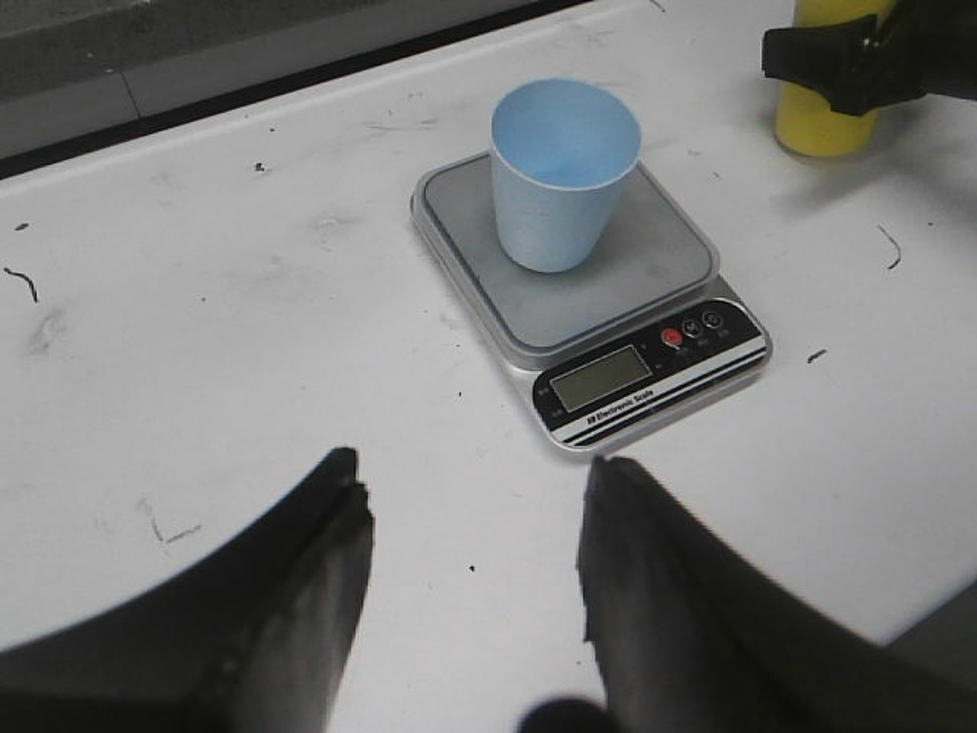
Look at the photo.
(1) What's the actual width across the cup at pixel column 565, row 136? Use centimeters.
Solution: 6.4 cm
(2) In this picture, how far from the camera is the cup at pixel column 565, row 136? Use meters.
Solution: 0.406 m
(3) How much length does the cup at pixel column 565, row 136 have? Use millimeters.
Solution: 100 mm
